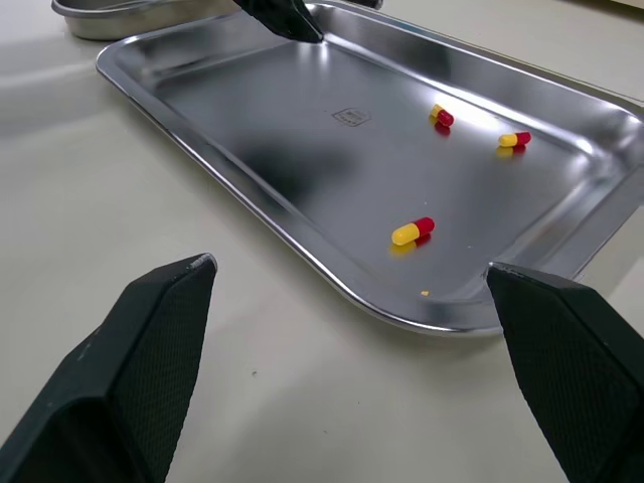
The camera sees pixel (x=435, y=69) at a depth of twenty-nine centimetres.
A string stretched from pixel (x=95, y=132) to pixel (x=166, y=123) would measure eight centimetres.
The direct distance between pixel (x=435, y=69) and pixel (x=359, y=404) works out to twenty-six centimetres.
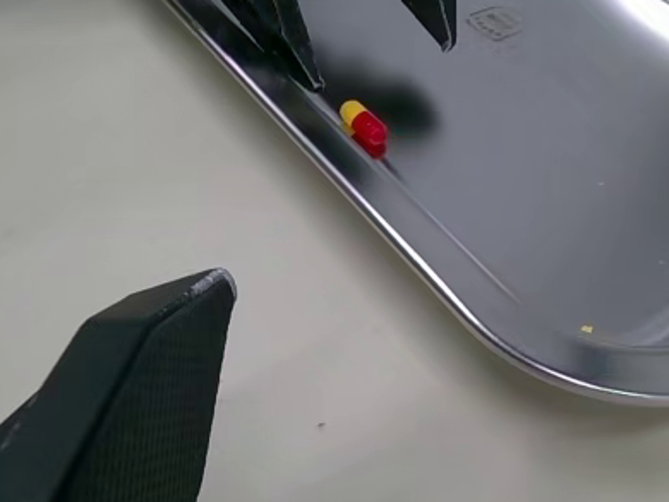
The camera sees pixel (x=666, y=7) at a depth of twenty-seven centimetres.
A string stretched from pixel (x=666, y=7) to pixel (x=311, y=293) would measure twenty centimetres.
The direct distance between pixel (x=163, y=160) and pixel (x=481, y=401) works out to thirteen centimetres.
